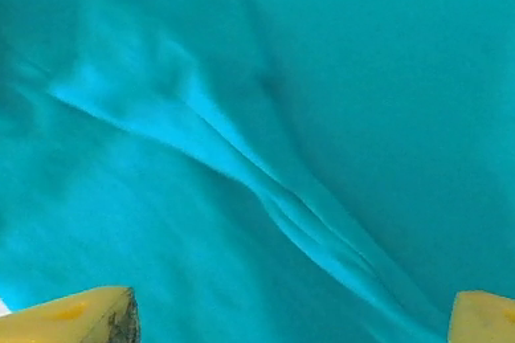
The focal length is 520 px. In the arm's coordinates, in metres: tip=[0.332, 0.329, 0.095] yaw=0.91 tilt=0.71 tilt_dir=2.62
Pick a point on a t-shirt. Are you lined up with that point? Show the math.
T-shirt: at (462, 8)
Spot straight below the gripper: (319, 288)
Gap right in the image ~ 0.050 m
Gap up in the image ~ 0.093 m
Image right, in the arm's axes = (cos(yaw), sin(yaw)) = (cos(0.91), sin(0.91)) = (0.614, 0.790)
Image up, in the arm's axes = (-sin(yaw), cos(yaw)) = (-0.790, 0.614)
Move = gap right * image right + gap up * image up = 0.050 * (0.614, 0.790) + 0.093 * (-0.790, 0.614) = (-0.043, 0.097) m
Target = tip + move = (0.332, 0.329) + (-0.043, 0.097) = (0.289, 0.426) m
Distance to move = sqrt((-0.043)**2 + 0.097**2) = 0.106 m
Lined up (within 0.02 m)? 0.106 >= 0.02, so no
